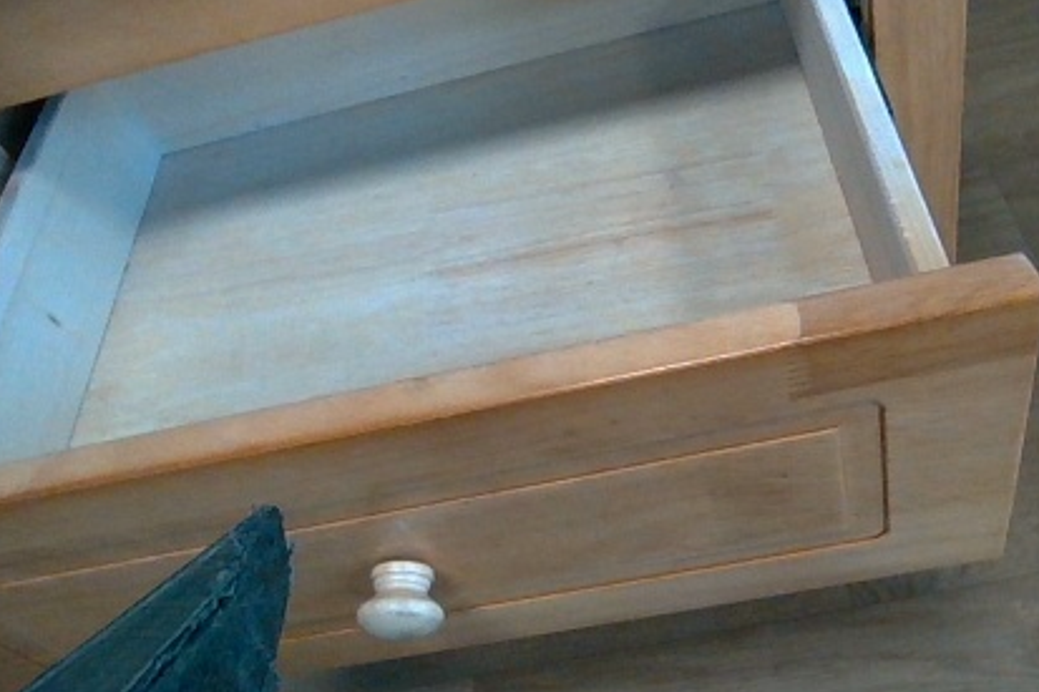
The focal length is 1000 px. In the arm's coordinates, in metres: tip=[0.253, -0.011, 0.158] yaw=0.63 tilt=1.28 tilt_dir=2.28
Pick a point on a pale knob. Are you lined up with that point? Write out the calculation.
Pale knob: at (401, 602)
Where the gripper would land if lowered straight down: below the image
Offset right in the image ≈ -0.107 m
Offset up in the image ≈ 0.078 m
Image right, in the arm's axes = (cos(yaw), sin(yaw)) = (cos(0.63), sin(0.63)) = (0.808, 0.589)
Image up, in the arm's axes = (-sin(yaw), cos(yaw)) = (-0.589, 0.808)
Move = offset right · image right + offset up · image up = -0.107 · (0.808, 0.589) + 0.078 · (-0.589, 0.808) = (-0.132, 0.000) m
Goal = tip + move = (0.253, -0.011) + (-0.132, 0.000) = (0.121, -0.011) m
Length of the move = √((-0.132)² + 0.000²) = 0.132 m
Lined up (within 0.02 m)? 0.132 ≥ 0.02, so no
